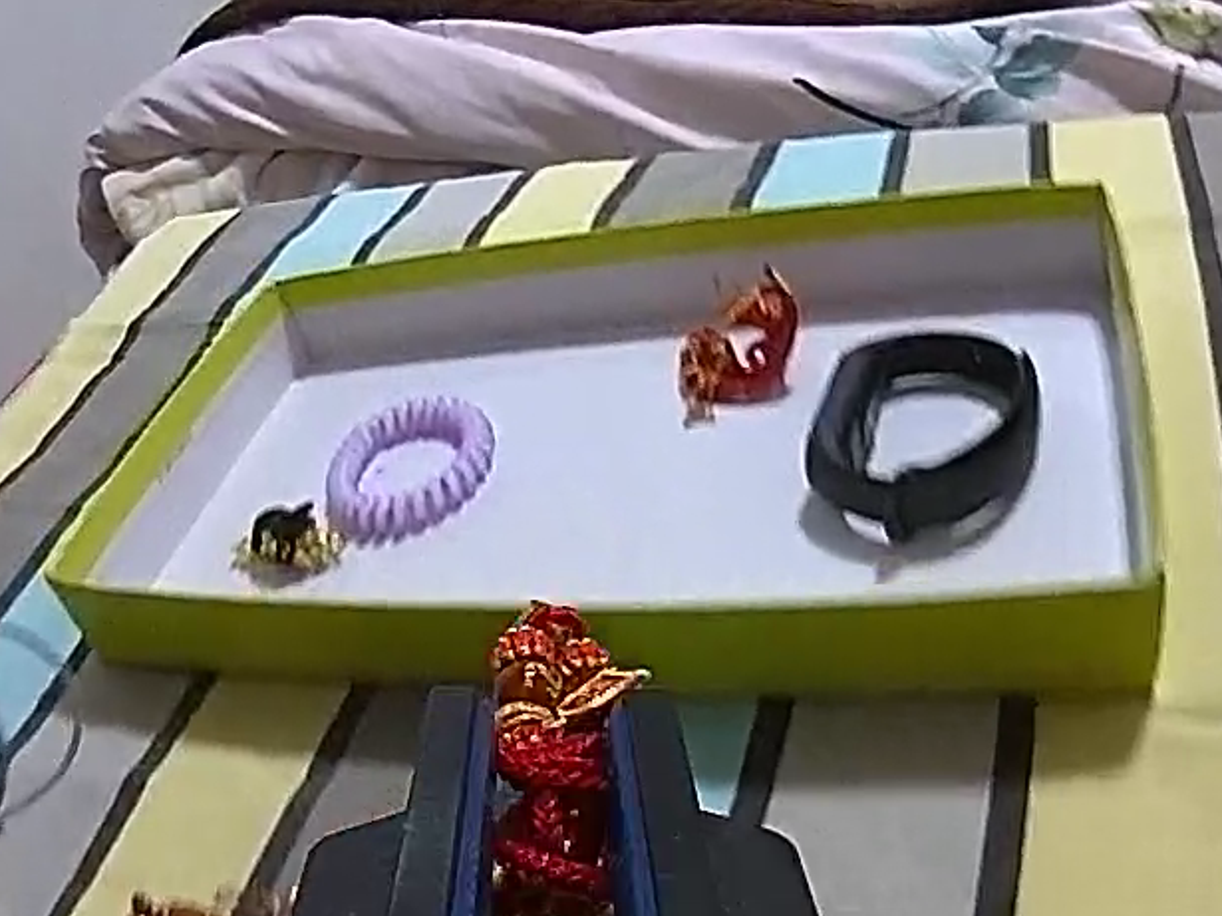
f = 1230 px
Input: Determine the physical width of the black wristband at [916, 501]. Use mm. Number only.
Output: 54
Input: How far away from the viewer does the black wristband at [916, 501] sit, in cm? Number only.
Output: 26.6
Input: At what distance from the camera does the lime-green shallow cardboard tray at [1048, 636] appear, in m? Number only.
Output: 0.218
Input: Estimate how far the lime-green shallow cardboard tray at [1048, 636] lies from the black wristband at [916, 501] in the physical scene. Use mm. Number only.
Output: 55
